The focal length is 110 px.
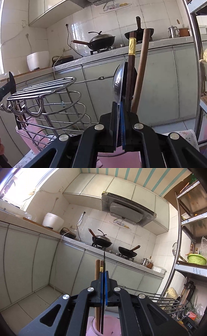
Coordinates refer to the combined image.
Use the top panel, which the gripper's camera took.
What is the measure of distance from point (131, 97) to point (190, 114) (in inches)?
42.31

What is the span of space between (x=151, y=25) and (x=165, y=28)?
0.593 feet

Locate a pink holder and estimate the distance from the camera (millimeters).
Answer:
[119,159], 115 millimeters

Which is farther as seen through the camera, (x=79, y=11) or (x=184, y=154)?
(x=79, y=11)

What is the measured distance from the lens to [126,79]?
0.406 feet

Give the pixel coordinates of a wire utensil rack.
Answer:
[51,98]

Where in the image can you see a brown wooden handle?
(142, 68)

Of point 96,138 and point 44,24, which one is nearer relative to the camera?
point 96,138

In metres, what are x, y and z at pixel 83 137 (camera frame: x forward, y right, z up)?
(0.071, -0.014, -0.036)

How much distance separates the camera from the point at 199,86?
35.0 cm

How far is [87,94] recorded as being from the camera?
1079 mm

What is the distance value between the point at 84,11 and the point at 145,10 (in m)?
0.86

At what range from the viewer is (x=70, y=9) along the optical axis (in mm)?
1321

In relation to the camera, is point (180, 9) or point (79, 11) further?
point (79, 11)

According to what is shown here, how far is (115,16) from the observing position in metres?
1.30

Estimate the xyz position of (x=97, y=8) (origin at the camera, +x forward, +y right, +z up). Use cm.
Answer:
(133.7, -11.7, 103.9)

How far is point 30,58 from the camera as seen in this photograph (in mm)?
1160

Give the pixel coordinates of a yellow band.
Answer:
(132, 47)

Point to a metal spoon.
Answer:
(118, 83)

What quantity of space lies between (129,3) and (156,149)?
5.221 feet

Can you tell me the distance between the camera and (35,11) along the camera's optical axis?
1.23m

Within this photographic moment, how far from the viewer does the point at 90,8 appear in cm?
136.8
